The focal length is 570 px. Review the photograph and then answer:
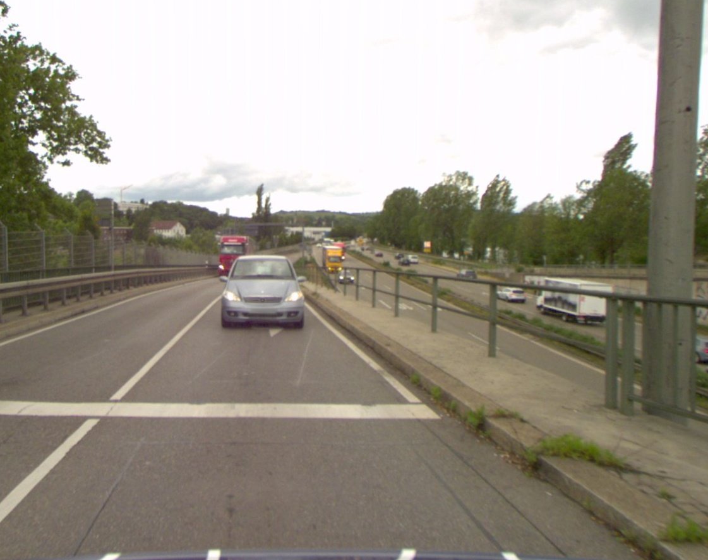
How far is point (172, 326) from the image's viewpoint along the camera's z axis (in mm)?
12839

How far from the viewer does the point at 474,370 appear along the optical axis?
7.86m

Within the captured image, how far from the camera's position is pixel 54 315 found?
1314 cm

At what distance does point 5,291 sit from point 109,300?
6.91 metres

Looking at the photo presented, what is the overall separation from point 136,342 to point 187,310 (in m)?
6.49

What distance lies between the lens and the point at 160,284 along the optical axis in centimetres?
2870

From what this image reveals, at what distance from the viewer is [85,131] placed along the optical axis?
60.3 ft

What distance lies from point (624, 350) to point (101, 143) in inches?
731

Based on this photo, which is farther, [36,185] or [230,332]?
[36,185]

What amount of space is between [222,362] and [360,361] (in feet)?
6.90

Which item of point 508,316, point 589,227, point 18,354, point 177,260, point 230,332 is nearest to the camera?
point 18,354

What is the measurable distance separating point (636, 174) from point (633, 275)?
17225 millimetres

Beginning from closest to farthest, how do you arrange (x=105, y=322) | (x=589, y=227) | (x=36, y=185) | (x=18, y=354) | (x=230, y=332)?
1. (x=18, y=354)
2. (x=230, y=332)
3. (x=105, y=322)
4. (x=36, y=185)
5. (x=589, y=227)

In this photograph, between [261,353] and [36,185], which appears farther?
[36,185]

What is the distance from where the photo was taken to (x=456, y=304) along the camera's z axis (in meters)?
60.6

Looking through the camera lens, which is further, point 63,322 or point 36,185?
point 36,185

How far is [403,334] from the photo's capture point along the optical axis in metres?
10.9

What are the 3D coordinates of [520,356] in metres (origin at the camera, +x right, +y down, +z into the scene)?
(8.99, 4.43, 37.29)

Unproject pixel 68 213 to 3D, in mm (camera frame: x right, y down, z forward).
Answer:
(-12658, -2882, 23081)

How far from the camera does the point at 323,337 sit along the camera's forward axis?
11311 millimetres

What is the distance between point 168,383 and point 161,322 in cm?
681

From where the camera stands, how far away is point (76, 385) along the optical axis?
269 inches

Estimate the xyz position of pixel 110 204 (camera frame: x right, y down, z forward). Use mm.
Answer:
(-9838, -2998, 21341)
